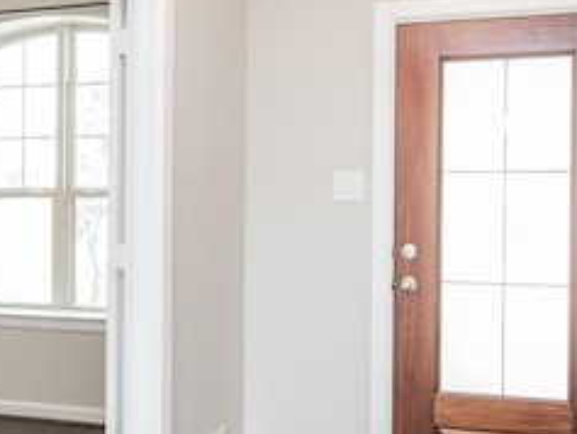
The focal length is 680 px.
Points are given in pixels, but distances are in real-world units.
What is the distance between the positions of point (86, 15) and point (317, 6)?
1869 mm

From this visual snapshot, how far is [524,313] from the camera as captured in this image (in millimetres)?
2853

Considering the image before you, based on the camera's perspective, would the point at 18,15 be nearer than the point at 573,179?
No

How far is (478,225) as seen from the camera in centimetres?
291

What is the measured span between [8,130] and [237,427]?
9.03 feet

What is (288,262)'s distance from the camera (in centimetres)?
316

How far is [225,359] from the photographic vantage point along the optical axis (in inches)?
119

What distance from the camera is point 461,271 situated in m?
2.94

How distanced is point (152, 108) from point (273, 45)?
946 mm

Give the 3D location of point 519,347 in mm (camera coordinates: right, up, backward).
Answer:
(1003, -562, -2860)

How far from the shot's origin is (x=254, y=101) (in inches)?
126

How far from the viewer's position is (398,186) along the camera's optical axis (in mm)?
2987

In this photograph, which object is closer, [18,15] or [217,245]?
[217,245]

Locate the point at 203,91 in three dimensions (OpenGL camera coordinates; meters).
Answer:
(-0.34, 0.51, -2.79)

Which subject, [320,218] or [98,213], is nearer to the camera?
[320,218]

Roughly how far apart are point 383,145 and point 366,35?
0.50m

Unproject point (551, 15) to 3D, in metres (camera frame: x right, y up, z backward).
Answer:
(1.11, 0.84, -2.79)

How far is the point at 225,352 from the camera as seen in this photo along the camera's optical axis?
9.87 feet

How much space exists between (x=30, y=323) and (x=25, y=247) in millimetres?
518

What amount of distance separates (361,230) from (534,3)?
1.21 meters

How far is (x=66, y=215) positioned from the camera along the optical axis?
4.54 m
